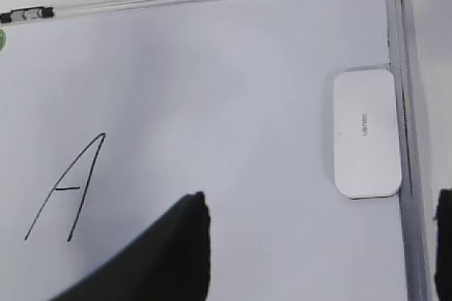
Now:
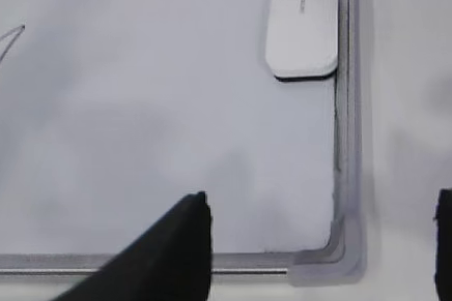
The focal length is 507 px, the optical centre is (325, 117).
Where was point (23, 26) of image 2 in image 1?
[103, 135]
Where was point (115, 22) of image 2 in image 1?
[186, 128]
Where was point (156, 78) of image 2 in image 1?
[233, 193]
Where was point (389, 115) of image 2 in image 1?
out of view
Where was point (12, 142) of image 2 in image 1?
hidden
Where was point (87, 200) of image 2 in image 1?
out of view
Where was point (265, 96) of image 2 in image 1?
[337, 214]
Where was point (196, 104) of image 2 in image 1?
[274, 223]
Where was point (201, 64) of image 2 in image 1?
[273, 177]
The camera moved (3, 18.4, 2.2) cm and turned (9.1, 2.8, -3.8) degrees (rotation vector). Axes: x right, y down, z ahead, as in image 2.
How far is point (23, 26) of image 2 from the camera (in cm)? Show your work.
In image 1: (103, 135)
Lens distortion: small
Without the rotation = (103, 135) rotated by (-9.1, -2.8, 3.8) degrees = (65, 202)
Parallax in y = 202 − 26 = 176 px
Pixels from centre = 202 − 117 = 85 px
Depth = (focal length × move down − pixels from centre × move ahead) ÷ parallax = (507 × 18.4 − 85 × 2.2) ÷ 176 = (9328.8 − 187) ÷ 176 = 9141.8 ÷ 176 = 51.9 cm
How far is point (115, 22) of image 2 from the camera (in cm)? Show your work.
In image 1: (186, 128)
Lens distortion: small
Without the rotation = (186, 128) rotated by (-9.1, -2.8, 3.8) degrees = (153, 200)
Parallax in y = 200 − 22 = 178 px
Pixels from centre = 200 − 117 = 83 px
Depth = (focal length × move down − pixels from centre × move ahead) ÷ parallax = (507 × 18.4 − 83 × 2.2) ÷ 178 = (9328.8 − 182.6) ÷ 178 = 9146.2 ÷ 178 = 51.4 cm
